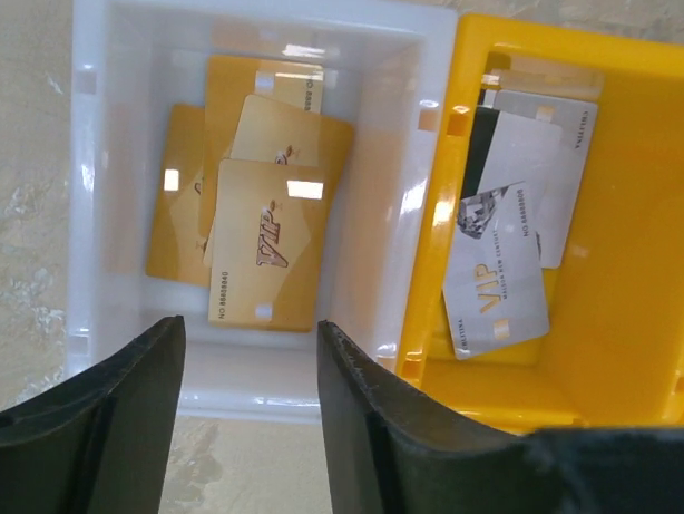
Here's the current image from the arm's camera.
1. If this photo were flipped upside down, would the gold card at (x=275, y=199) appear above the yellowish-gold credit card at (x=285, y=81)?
yes
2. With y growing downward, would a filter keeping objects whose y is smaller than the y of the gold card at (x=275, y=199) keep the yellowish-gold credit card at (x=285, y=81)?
yes
